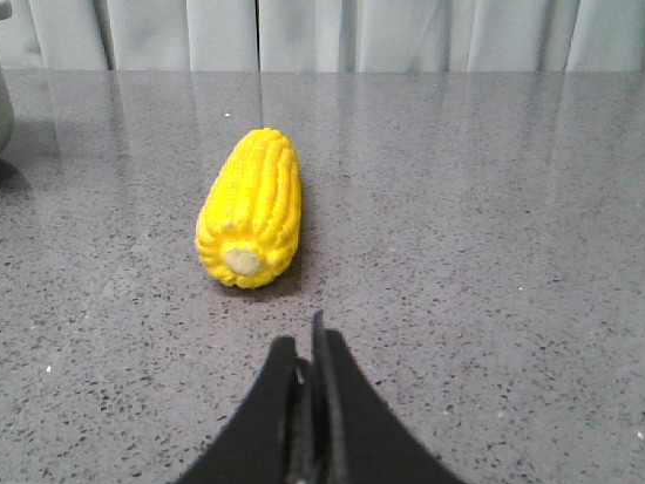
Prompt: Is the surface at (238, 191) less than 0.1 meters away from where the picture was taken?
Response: no

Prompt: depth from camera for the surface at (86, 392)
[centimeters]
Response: 22.6 centimeters

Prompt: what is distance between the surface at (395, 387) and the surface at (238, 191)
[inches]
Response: 4.7 inches

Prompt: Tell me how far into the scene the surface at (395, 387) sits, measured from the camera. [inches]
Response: 9.1 inches

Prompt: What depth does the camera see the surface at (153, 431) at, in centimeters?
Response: 20.9 centimeters

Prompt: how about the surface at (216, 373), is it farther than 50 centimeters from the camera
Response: no

